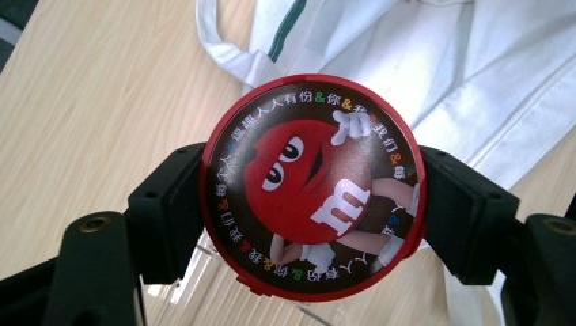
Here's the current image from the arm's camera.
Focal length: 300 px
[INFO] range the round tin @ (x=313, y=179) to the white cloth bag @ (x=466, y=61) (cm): 25.4
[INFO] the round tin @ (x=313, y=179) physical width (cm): 5.8
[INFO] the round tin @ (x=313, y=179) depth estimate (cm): 7.3
